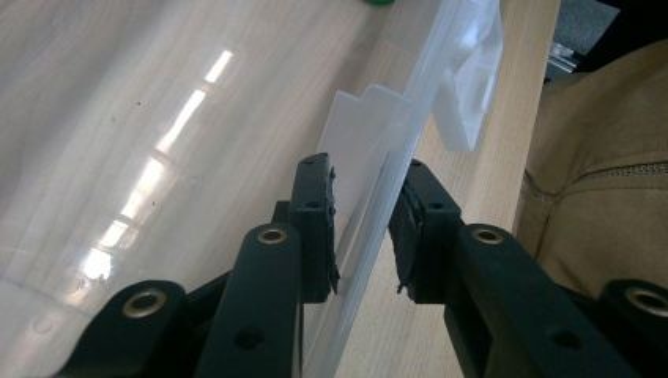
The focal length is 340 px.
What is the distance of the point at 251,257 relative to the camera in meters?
0.066

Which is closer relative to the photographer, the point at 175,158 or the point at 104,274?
the point at 104,274

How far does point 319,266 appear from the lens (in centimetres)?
7.5

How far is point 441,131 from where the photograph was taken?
5.02 inches

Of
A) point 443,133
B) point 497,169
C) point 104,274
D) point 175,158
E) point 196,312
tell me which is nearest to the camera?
point 196,312

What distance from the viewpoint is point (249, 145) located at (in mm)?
184

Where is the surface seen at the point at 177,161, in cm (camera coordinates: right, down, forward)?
(-8.0, -1.4, 17.4)

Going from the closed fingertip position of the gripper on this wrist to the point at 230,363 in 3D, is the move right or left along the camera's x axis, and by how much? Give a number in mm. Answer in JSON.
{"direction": "left", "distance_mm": 18}

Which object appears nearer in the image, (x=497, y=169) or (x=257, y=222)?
(x=257, y=222)

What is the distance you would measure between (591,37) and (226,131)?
1501 millimetres

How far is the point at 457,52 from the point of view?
3.71 inches

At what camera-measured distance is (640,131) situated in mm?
197

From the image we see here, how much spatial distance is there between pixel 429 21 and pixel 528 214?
14.9cm

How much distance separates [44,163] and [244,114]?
9.7 cm

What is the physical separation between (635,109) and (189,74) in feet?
0.892

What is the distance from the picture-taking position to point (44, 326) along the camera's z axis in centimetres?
14.2

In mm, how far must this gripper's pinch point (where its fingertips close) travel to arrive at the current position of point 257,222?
81

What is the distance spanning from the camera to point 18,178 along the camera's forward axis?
6.21 inches

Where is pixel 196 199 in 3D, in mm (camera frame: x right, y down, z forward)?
(-69, 5, 170)

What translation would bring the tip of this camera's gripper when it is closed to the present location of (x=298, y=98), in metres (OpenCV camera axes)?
(-0.025, -0.048, 0.091)

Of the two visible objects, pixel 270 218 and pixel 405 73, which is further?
pixel 405 73

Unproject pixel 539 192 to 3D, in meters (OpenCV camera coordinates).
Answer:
(0.144, 0.003, 0.238)

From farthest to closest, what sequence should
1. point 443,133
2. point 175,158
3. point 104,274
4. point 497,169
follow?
point 497,169, point 175,158, point 104,274, point 443,133

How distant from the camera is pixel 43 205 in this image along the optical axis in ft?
0.513

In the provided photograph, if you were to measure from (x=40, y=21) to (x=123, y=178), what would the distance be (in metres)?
0.104

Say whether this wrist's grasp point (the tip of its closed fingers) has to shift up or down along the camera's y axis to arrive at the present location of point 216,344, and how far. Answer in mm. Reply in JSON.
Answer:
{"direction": "down", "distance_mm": 26}

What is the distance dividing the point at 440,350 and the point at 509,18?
237mm
